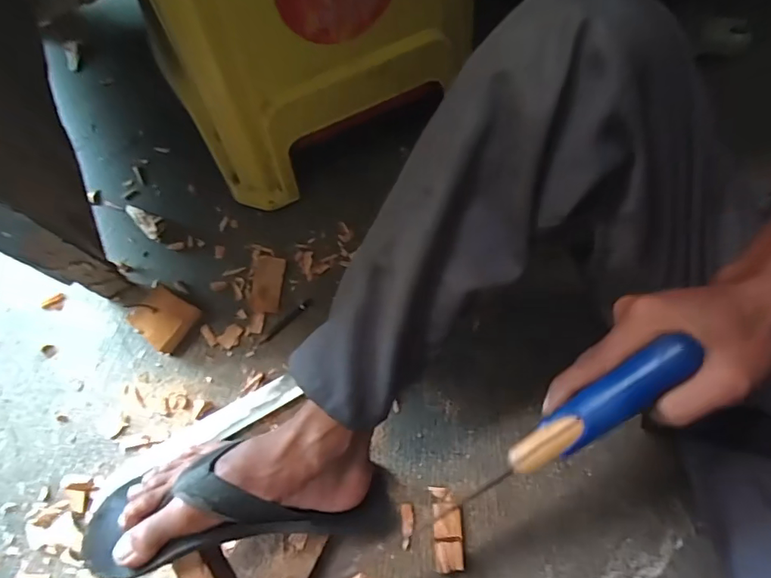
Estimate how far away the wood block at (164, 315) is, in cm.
57.6
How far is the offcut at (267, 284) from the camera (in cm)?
59.8
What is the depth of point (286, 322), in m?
0.582
